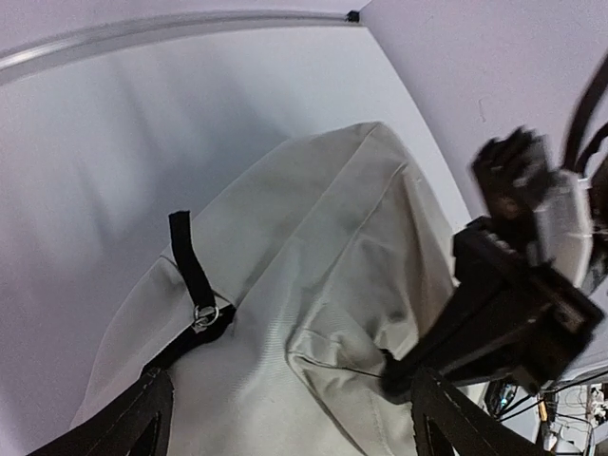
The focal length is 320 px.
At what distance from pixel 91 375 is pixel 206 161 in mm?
198

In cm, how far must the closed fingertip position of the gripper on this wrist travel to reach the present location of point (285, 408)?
6.0

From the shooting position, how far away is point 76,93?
0.21 meters

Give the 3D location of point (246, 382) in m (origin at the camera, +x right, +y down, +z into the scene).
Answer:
(-0.022, 0.073, 0.134)

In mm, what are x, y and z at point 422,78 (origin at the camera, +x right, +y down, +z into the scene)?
(255, -290, 577)

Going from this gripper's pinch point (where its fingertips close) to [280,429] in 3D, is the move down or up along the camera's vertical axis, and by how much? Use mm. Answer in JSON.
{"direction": "down", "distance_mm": 49}

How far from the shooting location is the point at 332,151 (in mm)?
236

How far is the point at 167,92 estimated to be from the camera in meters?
0.27

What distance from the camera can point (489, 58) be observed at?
1.551 ft

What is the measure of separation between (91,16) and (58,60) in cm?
5.7

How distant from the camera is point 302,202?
0.21 m

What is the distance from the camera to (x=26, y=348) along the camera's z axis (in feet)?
0.50

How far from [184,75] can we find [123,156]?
4.31 inches

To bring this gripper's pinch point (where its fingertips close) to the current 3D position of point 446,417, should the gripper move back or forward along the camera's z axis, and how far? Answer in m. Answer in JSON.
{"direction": "back", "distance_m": 0.025}

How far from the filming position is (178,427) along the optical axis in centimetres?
12.1

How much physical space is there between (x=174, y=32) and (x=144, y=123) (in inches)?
4.98

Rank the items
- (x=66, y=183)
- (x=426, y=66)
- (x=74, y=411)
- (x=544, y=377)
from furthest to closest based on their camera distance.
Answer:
(x=426, y=66), (x=66, y=183), (x=74, y=411), (x=544, y=377)

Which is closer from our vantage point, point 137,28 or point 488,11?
point 137,28

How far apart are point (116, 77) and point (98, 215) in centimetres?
12.9

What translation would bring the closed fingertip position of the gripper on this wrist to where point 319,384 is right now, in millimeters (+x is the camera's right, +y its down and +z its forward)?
(12, 31, 58)

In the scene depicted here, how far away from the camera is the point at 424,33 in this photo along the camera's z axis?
0.53 m

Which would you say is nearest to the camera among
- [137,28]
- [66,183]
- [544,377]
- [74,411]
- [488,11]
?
[544,377]

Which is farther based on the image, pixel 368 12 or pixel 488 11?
pixel 368 12

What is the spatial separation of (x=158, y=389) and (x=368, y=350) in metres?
0.12

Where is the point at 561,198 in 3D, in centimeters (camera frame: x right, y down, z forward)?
(9.4, -0.8, 8.7)

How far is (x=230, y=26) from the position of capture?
344 mm

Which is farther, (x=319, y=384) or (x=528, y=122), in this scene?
(x=528, y=122)
